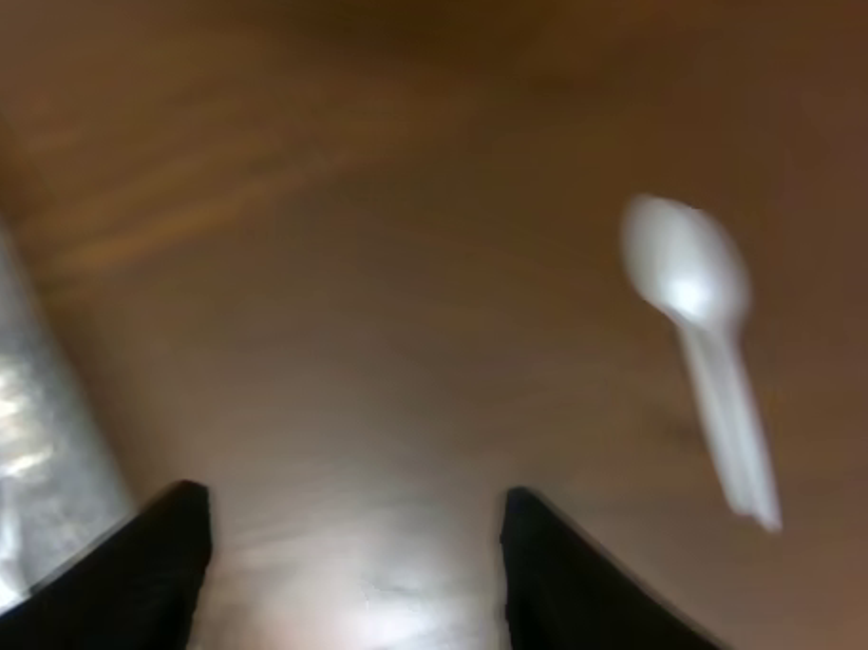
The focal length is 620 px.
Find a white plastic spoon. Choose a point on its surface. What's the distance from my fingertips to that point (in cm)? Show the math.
Where the fingertips would meet: pixel (350, 531), depth ≈ 9.5 cm
White plastic spoon: pixel (680, 253), depth ≈ 31.2 cm
Forward = object depth − fingertip depth = 31.2 − 9.5 = 21.7 cm
Right of the fingertips ≈ 16.8 cm
Down from the fingertips ≈ -6.1 cm
Distance = √(forward² + right² + down²) = √(21.7² + 16.8² + (-6.1)²) = 28.1 cm
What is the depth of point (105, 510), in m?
0.331
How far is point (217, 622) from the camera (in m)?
0.337
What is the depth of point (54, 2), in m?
0.328
